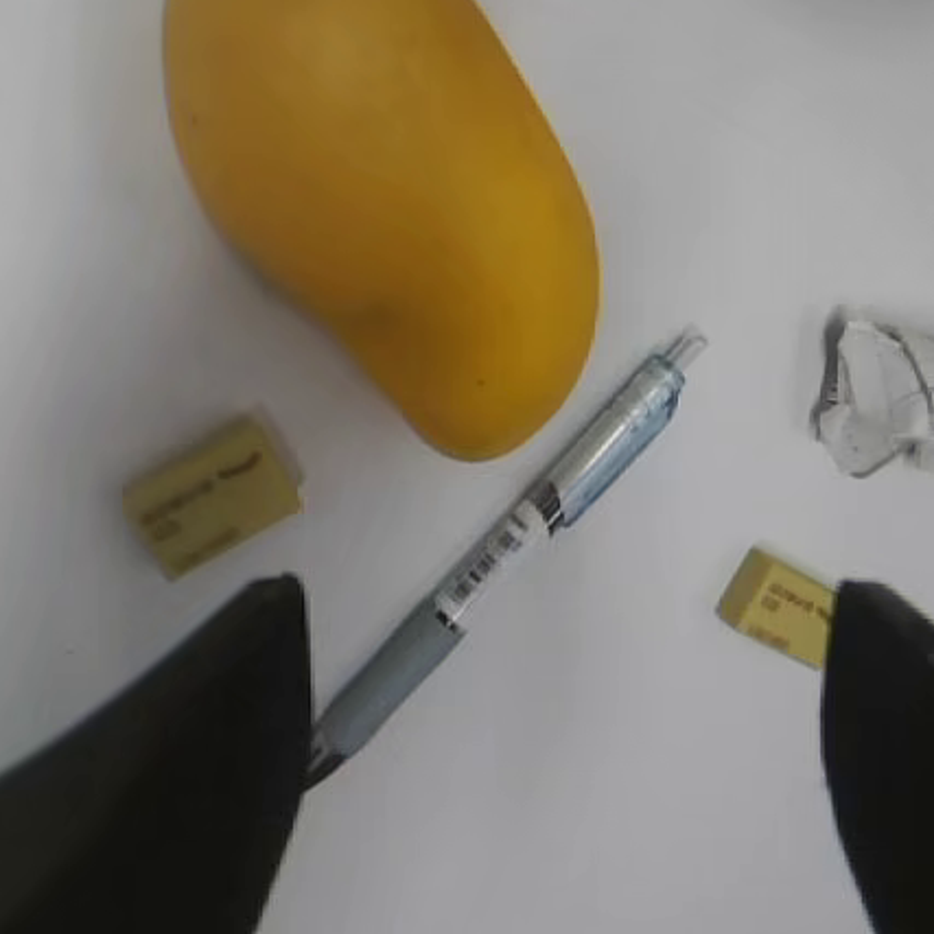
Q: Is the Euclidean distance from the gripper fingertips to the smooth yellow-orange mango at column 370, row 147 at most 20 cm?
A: yes
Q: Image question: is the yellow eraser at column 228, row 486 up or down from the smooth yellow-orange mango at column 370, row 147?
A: down
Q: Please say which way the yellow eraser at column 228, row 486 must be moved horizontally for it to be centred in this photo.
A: right
